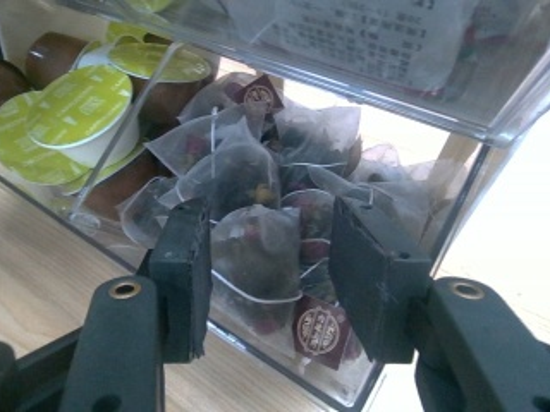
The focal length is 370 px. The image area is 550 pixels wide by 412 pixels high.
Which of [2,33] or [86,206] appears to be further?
[2,33]

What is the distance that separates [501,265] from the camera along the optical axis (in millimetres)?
233

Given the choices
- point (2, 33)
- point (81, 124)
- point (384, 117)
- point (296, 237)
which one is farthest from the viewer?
point (384, 117)

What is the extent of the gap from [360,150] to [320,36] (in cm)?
8.7

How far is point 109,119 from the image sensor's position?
160 mm

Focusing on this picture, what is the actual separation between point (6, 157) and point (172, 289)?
14.9 centimetres

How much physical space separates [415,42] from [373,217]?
42mm

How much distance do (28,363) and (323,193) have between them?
12.1 cm

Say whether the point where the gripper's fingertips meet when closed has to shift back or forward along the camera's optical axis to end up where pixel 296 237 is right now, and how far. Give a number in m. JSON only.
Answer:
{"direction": "forward", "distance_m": 0.027}

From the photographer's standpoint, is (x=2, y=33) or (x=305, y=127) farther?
(x=2, y=33)

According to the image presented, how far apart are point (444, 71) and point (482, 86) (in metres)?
0.012

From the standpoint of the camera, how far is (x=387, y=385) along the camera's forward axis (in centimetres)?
18.6

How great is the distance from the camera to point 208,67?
0.192 meters

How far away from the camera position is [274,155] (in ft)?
0.581

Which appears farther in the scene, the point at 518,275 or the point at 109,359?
the point at 518,275

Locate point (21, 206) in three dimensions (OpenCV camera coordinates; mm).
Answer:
(-177, 1, 244)

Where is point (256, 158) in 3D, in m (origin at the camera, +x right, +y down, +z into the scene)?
(-0.008, -0.021, 0.165)

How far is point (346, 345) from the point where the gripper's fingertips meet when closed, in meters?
0.050

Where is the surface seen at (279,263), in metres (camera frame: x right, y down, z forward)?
(0.001, 0.020, 0.130)

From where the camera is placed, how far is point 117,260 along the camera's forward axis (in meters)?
0.133

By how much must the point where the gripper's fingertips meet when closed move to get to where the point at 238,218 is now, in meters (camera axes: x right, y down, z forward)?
(-0.012, -0.002, 0.021)

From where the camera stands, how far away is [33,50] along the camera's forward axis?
20.9 cm

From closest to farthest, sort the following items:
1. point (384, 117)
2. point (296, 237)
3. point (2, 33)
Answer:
point (296, 237) → point (2, 33) → point (384, 117)

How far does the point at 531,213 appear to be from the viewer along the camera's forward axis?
26.1 centimetres

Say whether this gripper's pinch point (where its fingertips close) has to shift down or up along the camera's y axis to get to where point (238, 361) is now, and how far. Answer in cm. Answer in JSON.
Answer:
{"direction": "down", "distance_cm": 7.3}

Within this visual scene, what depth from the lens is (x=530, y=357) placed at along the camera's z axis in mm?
55
